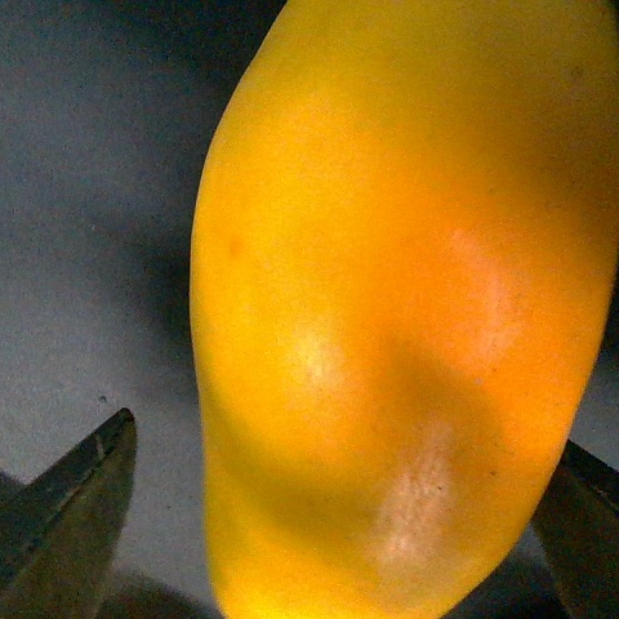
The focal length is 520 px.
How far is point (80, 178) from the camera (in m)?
0.10
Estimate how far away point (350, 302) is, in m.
0.06
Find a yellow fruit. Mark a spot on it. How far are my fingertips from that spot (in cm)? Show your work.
Where the fingertips would meet: at (323, 431), depth ≈ 10.0 cm
Yellow fruit: at (409, 219), depth ≈ 5.8 cm
Forward = object depth − fingertip depth = 5.8 − 10.0 = -4.2 cm
Right of the fingertips ≈ 0.7 cm
Down from the fingertips ≈ -3.3 cm
Total distance = √(forward² + right² + down²) = √((-4.2)² + 0.7² + (-3.3)²) = 5.4 cm
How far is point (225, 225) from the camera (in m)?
0.07
